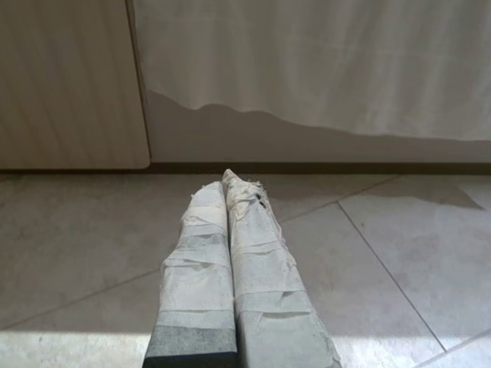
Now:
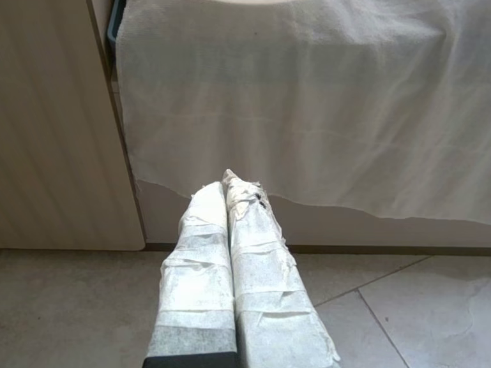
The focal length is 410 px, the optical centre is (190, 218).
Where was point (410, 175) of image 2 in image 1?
[374, 77]
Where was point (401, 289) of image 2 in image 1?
[376, 200]
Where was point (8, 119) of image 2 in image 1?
[40, 24]
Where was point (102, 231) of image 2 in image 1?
[113, 146]
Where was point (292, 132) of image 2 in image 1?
[274, 34]
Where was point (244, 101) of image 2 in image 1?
[234, 5]
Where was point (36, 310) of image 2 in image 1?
[55, 222]
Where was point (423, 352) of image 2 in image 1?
[393, 249]
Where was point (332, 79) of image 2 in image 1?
out of view
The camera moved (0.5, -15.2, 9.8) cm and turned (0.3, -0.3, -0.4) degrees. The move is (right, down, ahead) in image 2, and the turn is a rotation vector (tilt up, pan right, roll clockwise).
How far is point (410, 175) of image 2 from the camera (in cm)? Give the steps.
In image 1: (374, 77)
Lens distortion: small
Corrected for the turn = (374, 77) rotated by (-0.3, 0.3, 0.4) degrees = (377, 80)
Parallax in y = 80 - 175 = -95 px
Pixels from centre = 80 - 218 = -138 px
Depth = (focal length * move down - pixels from centre * move ahead) / parallax = (410 * (-15.2) - (-138) * 9.8) / (-95) = (-6232 - (-1352.4)) / (-95) = -4879.6 / (-95) = 51.4 cm
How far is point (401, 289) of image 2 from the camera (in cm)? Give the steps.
In image 1: (376, 200)
Lens distortion: small
Corrected for the turn = (376, 200) rotated by (-0.3, 0.3, 0.4) degrees = (379, 203)
Parallax in y = 203 - 289 = -86 px
Pixels from centre = 203 - 218 = -15 px
Depth = (focal length * move down - pixels from centre * move ahead) / parallax = (410 * (-15.2) - (-15) * 9.8) / (-86) = (-6232 - (-147)) / (-86) = -6085 / (-86) = 70.8 cm
